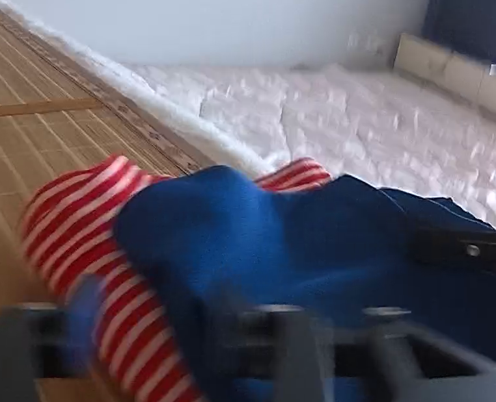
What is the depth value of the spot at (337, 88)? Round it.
Looks like 205 cm.
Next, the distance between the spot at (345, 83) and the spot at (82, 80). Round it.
Roughly 184 cm.
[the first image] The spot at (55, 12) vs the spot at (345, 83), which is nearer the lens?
The spot at (55, 12) is closer.
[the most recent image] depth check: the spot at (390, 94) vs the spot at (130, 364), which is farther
Looks like the spot at (390, 94).
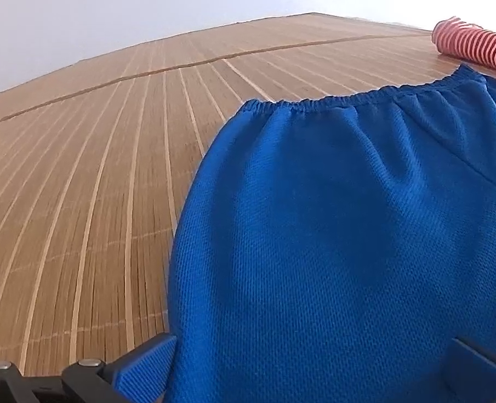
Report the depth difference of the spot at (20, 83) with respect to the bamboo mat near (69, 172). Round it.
About 111 cm further away.
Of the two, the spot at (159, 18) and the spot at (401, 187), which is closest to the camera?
It's the spot at (401, 187).
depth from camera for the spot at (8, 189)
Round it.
The camera is 36 cm from the spot at (8, 189).
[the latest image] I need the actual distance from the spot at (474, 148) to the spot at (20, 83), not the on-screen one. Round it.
About 171 cm apart.
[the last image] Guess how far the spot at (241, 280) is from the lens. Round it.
18 cm from the camera.
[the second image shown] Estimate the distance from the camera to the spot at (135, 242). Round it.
Maybe 24 cm.
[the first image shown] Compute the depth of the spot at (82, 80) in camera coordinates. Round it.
About 47 cm.
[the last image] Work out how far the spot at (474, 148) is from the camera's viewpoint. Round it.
Roughly 25 cm.
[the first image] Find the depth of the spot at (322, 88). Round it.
Close to 199 cm.
